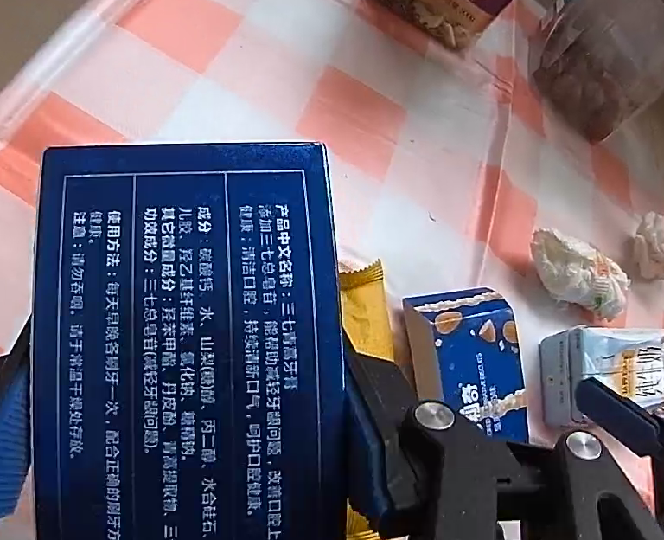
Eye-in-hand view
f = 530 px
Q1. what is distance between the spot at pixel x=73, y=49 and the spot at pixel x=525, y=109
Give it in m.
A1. 0.306 m

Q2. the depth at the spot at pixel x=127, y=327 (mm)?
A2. 87 mm

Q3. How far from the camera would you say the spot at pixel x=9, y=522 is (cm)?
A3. 15.8 cm

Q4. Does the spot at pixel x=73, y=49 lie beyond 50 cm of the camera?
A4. no

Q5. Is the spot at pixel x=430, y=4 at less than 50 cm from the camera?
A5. yes

